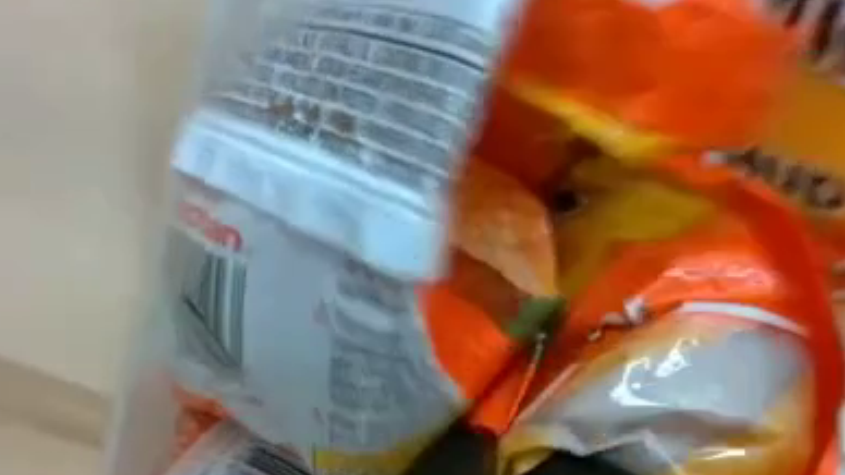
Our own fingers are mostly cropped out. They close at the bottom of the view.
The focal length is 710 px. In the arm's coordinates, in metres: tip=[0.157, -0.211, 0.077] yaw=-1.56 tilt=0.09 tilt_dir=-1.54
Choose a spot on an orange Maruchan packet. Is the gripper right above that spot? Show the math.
Orange Maruchan packet: pixel (406, 273)
Where the gripper would land: (454, 294)
Error right in the image: about -0.017 m
Error up in the image: about 0.033 m
Image right, in the arm's axes = (cos(yaw), sin(yaw)) = (cos(-1.56), sin(-1.56)) = (0.011, -1.000)
Image up, in the arm's axes = (-sin(yaw), cos(yaw)) = (1.000, 0.011)
Move = error right * image right + error up * image up = -0.017 * (0.011, -1.000) + 0.033 * (1.000, 0.011) = (0.033, 0.017) m
Goal = tip + move = (0.157, -0.211) + (0.033, 0.017) = (0.190, -0.194) m
Length of the move = sqrt(0.033^2 + 0.017^2) = 0.037 m
Lined up (within 0.02 m)? 0.037 >= 0.02, so no
